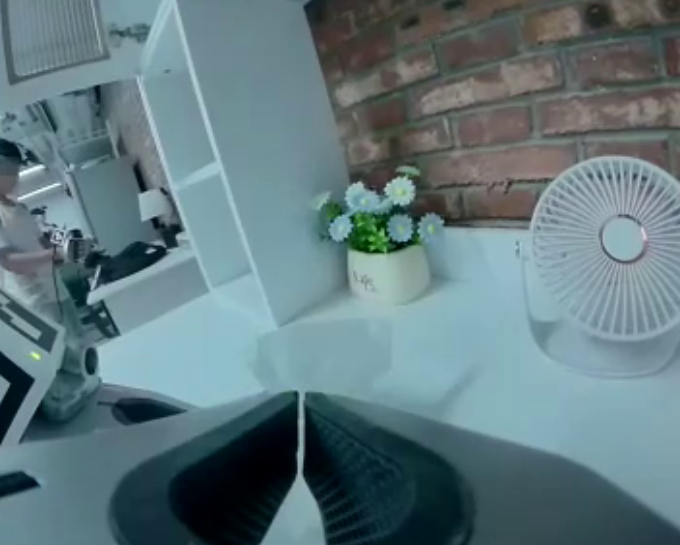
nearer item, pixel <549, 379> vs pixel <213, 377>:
pixel <549, 379>
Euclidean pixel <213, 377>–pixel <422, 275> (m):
0.323
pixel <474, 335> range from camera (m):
0.327
